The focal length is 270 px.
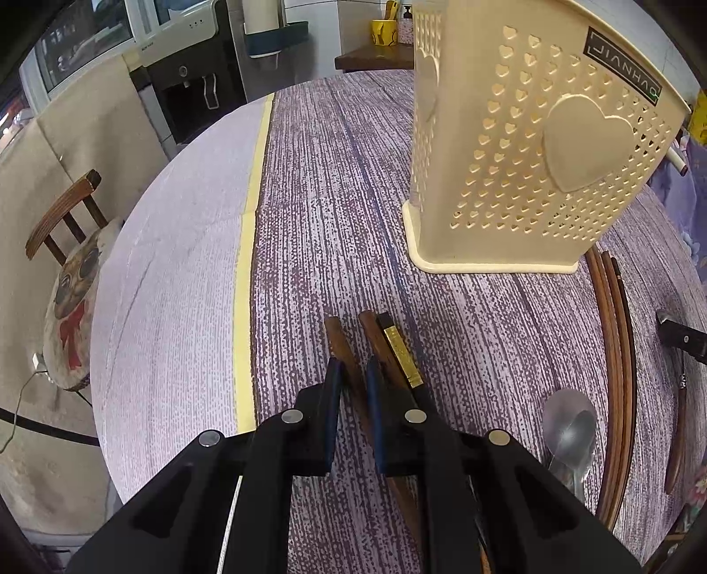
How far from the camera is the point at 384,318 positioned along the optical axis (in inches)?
5.44

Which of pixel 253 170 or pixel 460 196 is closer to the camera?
pixel 460 196

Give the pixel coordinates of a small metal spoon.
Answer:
(570, 430)

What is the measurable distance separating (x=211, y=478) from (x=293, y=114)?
351mm

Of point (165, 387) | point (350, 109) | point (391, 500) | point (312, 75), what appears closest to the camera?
point (391, 500)

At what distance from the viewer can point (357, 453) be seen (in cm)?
10.9

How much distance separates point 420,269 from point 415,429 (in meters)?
0.105

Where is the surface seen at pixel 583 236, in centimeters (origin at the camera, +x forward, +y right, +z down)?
(11.9, 14.0, -3.7)

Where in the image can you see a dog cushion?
(70,282)

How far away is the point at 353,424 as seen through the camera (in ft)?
0.382

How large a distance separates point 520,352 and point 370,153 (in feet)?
0.648

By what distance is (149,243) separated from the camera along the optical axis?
18.0cm

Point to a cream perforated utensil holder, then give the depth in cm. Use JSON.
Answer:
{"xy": [522, 146], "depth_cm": 7.6}

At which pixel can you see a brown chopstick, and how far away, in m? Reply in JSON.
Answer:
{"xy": [348, 366], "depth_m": 0.127}

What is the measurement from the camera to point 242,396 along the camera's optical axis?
123mm

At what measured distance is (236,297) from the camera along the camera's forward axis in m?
0.151

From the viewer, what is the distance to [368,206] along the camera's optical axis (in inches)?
7.18

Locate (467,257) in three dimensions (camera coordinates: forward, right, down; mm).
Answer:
(145, 65, -23)

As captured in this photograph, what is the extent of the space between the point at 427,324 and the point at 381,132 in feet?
0.675

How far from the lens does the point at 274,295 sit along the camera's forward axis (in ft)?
0.493

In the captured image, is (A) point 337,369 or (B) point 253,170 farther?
(B) point 253,170
